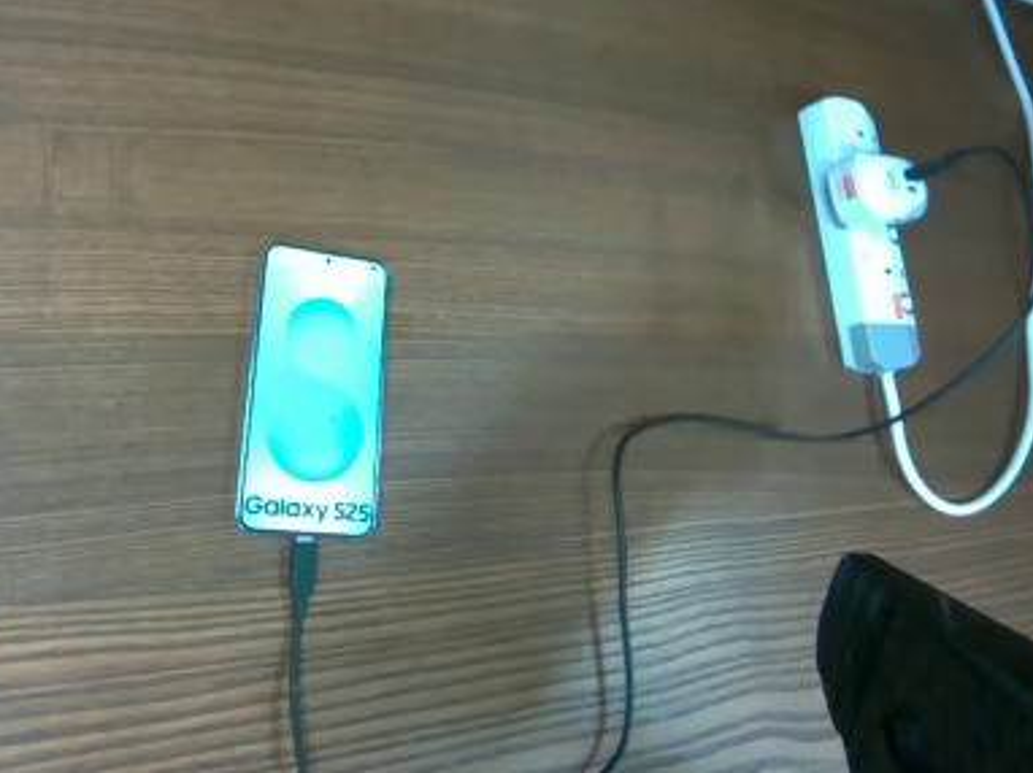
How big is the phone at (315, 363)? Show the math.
True size ≈ 14.2 cm
Opposite edges: (306, 534), (321, 253)
Apparent size = √((321 - 306)² + (534 - 253)²) = 281 px
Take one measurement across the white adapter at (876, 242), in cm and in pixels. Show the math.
True size ≈ 20.1 cm
Opposite edges: (854, 102), (897, 369)
Apparent size = √((897 - 854)² + (369 - 102)²) = 270 px
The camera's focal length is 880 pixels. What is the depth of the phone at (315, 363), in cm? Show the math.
Depth = focal length · true size / apparent size = 880 · 14.2 / 281 = 44.5 cm
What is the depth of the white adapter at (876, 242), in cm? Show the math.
Depth = focal length · true size / apparent size = 880 · 20.1 / 270 = 65.5 cm
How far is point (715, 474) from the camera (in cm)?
54.8
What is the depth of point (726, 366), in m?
0.575
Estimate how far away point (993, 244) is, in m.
0.735
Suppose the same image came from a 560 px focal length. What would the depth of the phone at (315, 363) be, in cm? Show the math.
Depth = focal length · true size / apparent size = 560 · 14.2 / 281 = 28.3 cm
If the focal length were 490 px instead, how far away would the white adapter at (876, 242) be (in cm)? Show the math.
Depth = focal length · true size / apparent size = 490 · 20.1 / 270 = 36.5 cm
